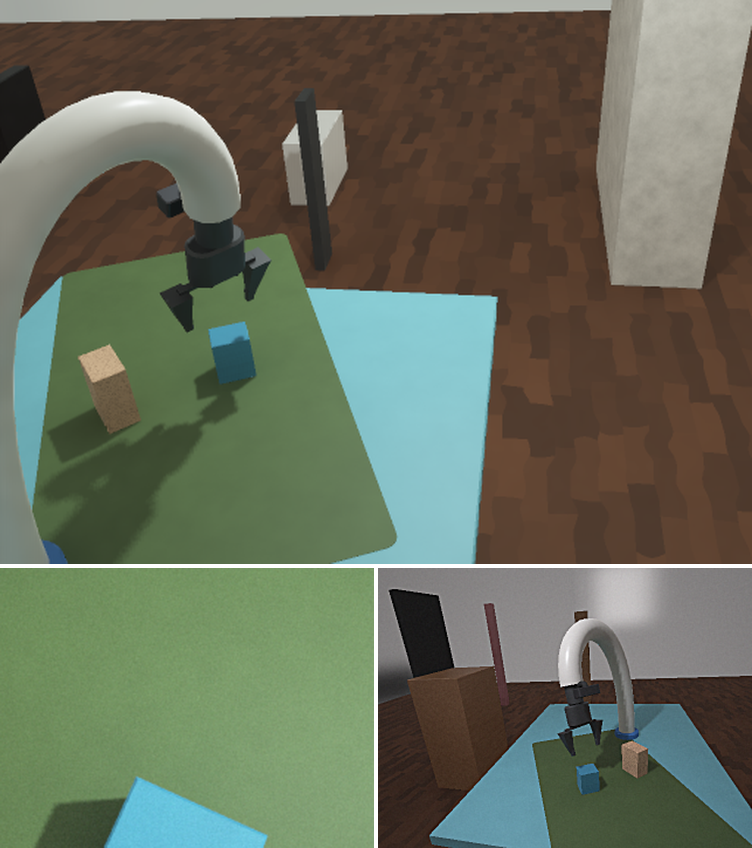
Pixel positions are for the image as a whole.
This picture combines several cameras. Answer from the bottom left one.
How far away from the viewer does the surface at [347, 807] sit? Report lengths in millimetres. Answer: 257 mm
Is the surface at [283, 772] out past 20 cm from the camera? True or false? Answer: true
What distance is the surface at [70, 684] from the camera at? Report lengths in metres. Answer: 0.260 m
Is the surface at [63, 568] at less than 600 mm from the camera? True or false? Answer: true
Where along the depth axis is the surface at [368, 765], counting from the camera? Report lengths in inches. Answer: 10.4 in
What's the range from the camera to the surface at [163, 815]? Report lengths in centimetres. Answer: 18.8 cm
